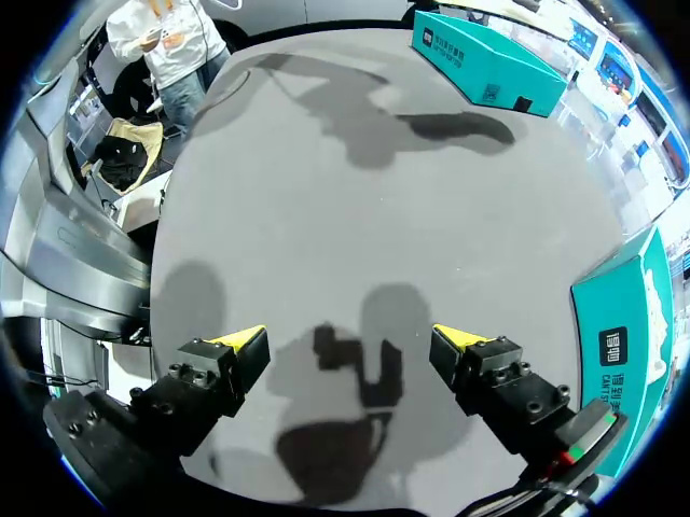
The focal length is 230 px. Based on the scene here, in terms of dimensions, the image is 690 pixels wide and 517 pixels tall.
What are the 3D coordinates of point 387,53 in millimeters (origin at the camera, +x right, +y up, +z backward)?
(105, 546, -461)

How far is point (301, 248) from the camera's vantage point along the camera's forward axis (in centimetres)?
25.6

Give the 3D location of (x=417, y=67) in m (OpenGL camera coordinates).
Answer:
(0.170, 0.456, -0.425)

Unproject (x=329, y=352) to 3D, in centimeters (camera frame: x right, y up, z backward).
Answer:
(-2.1, -10.6, -21.4)

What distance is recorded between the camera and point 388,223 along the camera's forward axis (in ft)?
0.867

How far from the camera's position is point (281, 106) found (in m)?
0.363

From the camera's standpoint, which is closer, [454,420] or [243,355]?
[243,355]

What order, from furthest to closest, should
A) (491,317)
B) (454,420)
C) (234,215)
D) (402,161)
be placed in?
(402,161)
(234,215)
(491,317)
(454,420)

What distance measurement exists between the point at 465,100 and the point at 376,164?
295 millimetres

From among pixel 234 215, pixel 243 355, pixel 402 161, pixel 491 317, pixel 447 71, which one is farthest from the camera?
pixel 447 71

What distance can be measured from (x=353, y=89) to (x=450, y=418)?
1.790ft

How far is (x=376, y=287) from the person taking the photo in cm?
23.8

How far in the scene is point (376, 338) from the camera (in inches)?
8.57

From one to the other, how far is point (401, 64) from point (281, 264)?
556 millimetres

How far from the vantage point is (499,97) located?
333 millimetres

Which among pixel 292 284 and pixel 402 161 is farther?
pixel 402 161

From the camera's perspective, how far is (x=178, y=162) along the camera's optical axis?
32.7 centimetres

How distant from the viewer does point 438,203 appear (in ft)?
0.897

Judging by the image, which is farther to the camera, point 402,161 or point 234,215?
point 402,161

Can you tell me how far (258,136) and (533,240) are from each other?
460 millimetres

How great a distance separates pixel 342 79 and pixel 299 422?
589 millimetres

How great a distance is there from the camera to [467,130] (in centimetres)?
32.7

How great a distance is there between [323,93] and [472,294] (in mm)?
430
